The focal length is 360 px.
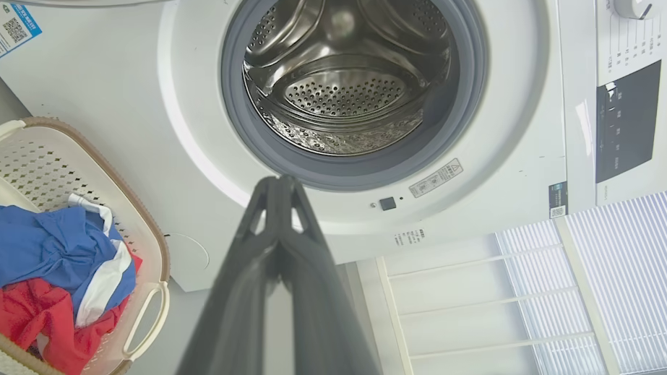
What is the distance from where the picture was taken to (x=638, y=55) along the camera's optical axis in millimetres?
437

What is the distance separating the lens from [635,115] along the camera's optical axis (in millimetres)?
485

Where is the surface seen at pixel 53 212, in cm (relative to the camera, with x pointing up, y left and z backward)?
(-3.6, 37.6, -43.4)

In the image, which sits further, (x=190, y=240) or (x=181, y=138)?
(x=190, y=240)

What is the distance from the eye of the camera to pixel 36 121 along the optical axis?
1.199 feet

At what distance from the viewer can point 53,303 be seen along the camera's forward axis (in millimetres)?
379

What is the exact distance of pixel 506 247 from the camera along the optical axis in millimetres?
1767

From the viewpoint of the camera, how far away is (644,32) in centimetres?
42.2

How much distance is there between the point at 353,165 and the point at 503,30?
10.55 inches

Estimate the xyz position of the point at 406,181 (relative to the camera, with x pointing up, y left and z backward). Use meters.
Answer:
(0.010, -0.110, -0.557)

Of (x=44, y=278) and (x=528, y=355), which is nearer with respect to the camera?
(x=44, y=278)

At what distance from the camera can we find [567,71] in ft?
1.432

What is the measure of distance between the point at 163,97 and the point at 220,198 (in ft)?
0.598

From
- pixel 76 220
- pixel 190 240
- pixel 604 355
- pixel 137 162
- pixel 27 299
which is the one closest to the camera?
pixel 27 299

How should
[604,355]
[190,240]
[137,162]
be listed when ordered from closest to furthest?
1. [137,162]
2. [190,240]
3. [604,355]

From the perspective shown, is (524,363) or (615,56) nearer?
(615,56)

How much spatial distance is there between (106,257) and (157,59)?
26.9cm

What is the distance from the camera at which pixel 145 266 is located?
1.738 feet

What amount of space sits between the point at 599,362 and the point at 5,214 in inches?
93.93

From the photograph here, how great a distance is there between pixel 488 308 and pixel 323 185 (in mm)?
1519

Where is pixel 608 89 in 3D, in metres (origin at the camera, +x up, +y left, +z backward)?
(0.123, -0.342, -0.457)

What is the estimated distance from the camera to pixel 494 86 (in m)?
0.459

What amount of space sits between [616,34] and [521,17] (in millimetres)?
115
